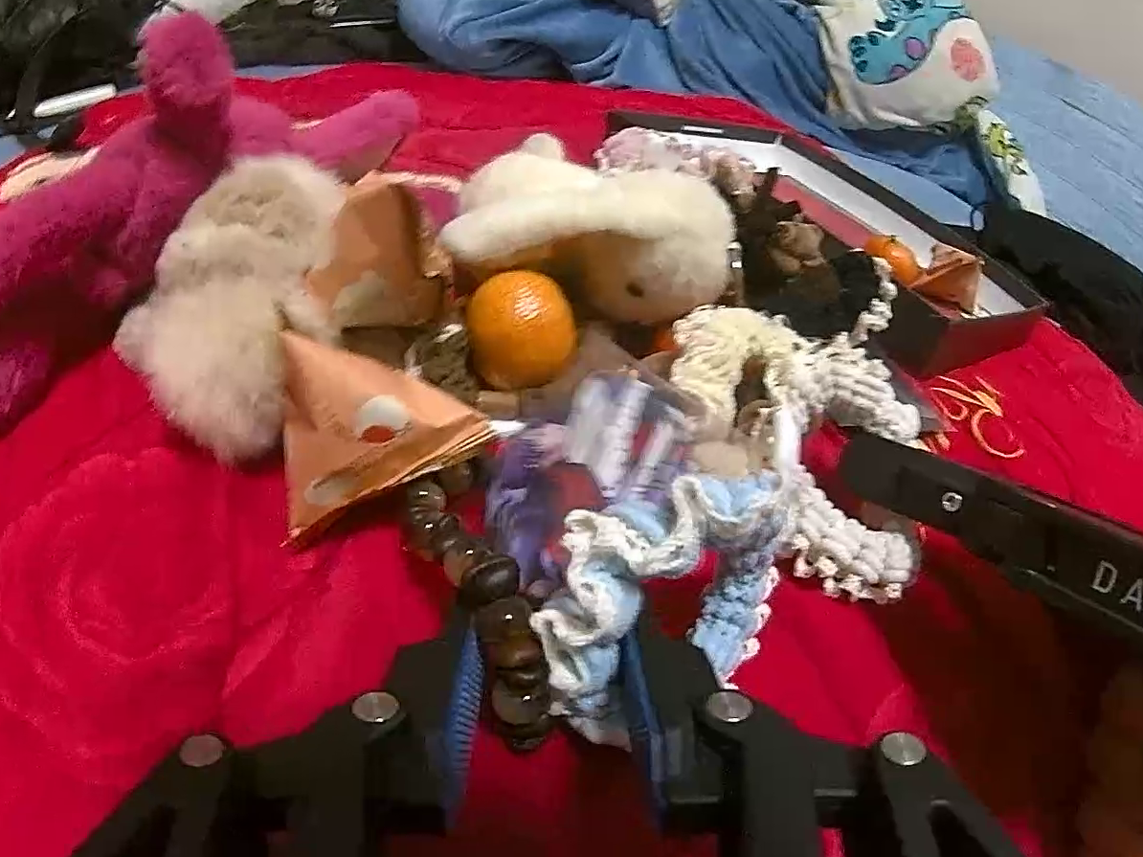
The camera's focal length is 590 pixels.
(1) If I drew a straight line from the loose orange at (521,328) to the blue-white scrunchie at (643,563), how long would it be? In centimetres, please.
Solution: 9.2 cm
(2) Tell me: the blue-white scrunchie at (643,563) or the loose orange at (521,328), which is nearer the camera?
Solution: the blue-white scrunchie
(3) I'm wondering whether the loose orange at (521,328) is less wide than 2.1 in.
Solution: yep
